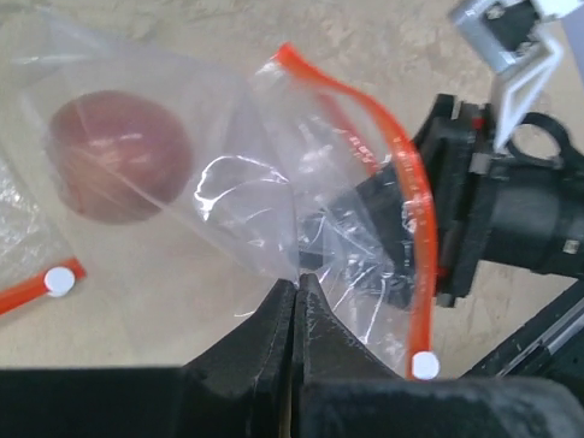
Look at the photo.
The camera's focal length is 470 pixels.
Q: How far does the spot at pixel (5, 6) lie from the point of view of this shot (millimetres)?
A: 293 millimetres.
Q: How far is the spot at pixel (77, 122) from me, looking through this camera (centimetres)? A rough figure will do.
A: 30 centimetres.
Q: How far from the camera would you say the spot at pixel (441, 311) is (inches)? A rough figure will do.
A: 16 inches.
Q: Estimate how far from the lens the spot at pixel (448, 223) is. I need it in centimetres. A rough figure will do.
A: 22 centimetres.
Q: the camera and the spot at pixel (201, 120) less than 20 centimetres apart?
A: No.
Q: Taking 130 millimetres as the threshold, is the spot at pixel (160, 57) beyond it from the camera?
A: Yes.
